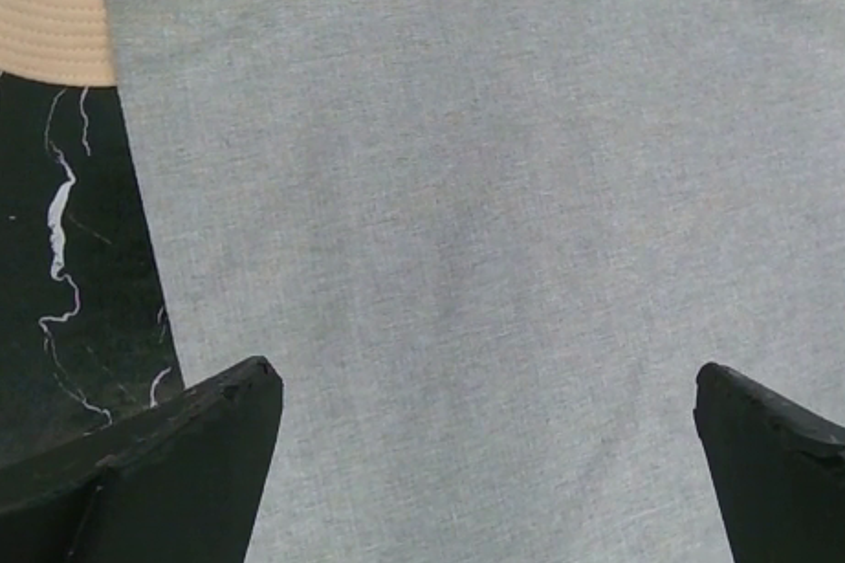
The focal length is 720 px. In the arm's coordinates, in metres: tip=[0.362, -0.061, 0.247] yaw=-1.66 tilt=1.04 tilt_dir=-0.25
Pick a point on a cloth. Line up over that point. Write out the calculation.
Cloth: at (504, 176)
Going straight down, the gripper lands at: (371, 383)
Gap right in the picture ~ 0.071 m
Gap up in the picture ~ 0.118 m
Picture right, in the arm's axes = (cos(yaw), sin(yaw)) = (cos(-1.66), sin(-1.66)) = (-0.089, -0.996)
Picture up, in the arm's axes = (-sin(yaw), cos(yaw)) = (0.996, -0.089)
Move = gap right * picture right + gap up * picture up = 0.071 * (-0.089, -0.996) + 0.118 * (0.996, -0.089) = (0.111, -0.081) m
New position = tip + move = (0.362, -0.061) + (0.111, -0.081) = (0.473, -0.142) m
Distance to move = sqrt(0.111**2 + (-0.081)**2) = 0.137 m
Lined up already (within 0.02 m)? 0.137 >= 0.02, so no
